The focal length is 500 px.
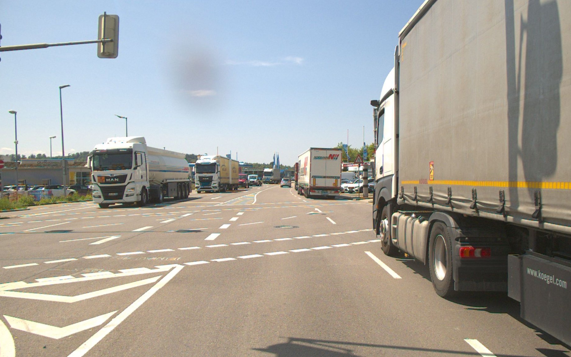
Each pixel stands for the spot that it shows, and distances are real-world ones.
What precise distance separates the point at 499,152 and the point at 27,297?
578 cm

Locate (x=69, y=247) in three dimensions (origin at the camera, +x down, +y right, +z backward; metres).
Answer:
(1.46, -4.82, -11.14)

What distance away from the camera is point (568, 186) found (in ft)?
12.6

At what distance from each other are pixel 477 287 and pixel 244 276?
3.56 meters

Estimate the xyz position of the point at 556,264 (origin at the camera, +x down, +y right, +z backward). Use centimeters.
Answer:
(65, 215, -394)

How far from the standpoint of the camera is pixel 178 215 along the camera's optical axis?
68.3 ft

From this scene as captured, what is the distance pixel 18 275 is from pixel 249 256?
401 centimetres

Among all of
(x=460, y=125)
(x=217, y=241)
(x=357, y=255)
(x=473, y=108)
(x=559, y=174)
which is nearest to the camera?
(x=559, y=174)

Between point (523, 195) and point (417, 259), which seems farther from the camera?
point (417, 259)

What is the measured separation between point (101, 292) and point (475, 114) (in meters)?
5.15

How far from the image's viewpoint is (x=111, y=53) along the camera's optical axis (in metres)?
15.7

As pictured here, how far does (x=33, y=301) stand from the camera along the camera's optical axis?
603cm

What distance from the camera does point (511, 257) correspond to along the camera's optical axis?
5570 mm

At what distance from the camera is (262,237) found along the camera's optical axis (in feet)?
42.9

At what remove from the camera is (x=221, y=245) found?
1147cm

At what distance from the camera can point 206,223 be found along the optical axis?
16.9 meters

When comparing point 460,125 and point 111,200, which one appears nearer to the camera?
point 460,125

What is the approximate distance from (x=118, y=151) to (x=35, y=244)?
16521 millimetres

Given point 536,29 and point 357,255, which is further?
point 357,255

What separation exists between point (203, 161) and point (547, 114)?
2059 inches

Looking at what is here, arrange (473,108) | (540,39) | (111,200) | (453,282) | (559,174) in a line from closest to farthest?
(559,174) < (540,39) < (473,108) < (453,282) < (111,200)

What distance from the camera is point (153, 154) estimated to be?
32.2m

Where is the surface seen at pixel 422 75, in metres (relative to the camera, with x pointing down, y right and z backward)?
(-1.50, 2.09, -7.57)
